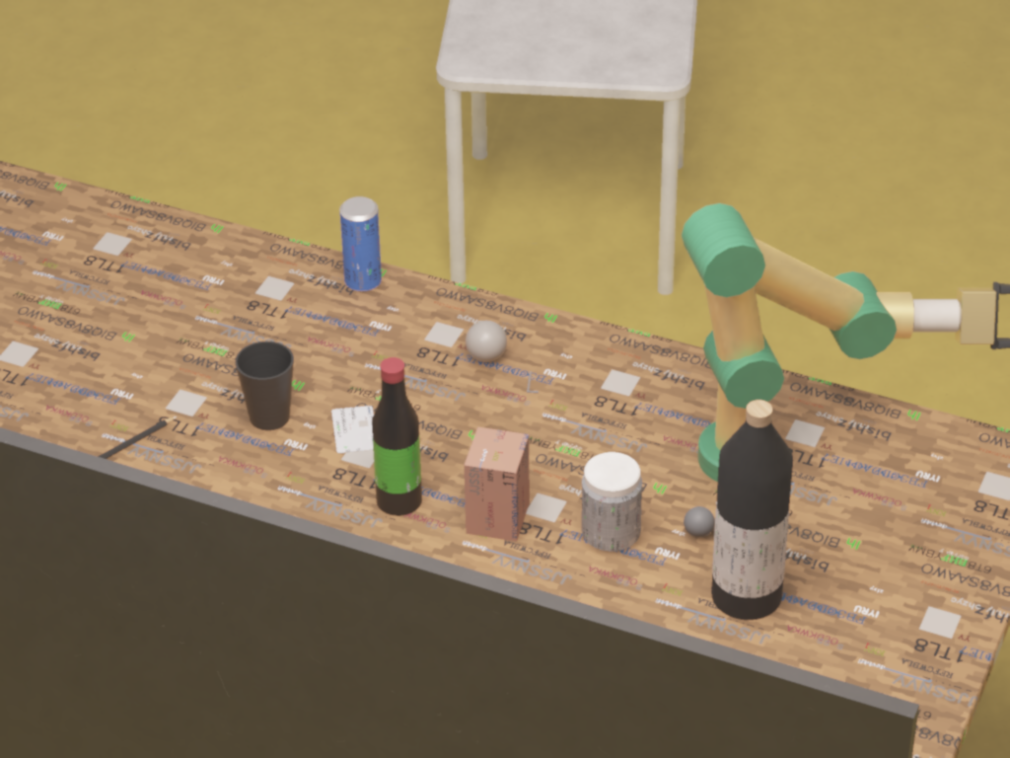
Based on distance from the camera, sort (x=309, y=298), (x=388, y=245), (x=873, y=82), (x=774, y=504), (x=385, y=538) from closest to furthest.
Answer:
(x=774, y=504) < (x=385, y=538) < (x=309, y=298) < (x=388, y=245) < (x=873, y=82)

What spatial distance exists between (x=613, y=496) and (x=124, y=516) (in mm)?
665

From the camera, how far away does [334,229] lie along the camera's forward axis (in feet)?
16.614

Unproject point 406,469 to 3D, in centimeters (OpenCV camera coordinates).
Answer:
(-12.4, 11.4, 341.4)

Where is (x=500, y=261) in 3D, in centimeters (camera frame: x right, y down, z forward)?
(-0.8, -21.8, 498.8)

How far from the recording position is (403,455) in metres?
3.397

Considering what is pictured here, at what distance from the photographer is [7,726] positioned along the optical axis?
3.340 m

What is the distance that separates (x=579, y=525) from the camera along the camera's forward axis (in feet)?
11.312

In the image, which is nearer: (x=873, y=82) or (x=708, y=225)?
(x=708, y=225)

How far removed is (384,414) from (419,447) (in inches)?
3.19

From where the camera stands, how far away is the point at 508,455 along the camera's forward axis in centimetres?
337.0

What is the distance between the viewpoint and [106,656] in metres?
3.161

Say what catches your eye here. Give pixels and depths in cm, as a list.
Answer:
- pencil [136,438]: 357.0 cm
- ball [486,341]: 364.9 cm

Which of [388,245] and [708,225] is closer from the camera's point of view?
[708,225]

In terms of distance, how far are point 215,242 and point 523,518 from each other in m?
0.731

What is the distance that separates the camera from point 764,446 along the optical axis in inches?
124.28

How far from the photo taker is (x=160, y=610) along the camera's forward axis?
3061 millimetres

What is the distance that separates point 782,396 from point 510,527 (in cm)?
45.7
